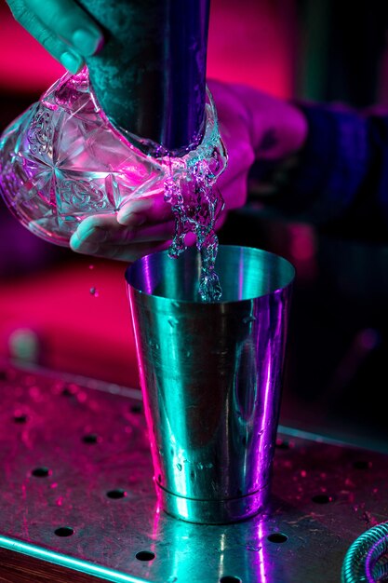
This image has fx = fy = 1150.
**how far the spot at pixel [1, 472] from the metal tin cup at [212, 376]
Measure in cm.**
16.3 centimetres

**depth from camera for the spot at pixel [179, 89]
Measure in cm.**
55.8 centimetres

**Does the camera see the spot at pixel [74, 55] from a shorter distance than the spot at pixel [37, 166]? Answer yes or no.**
yes

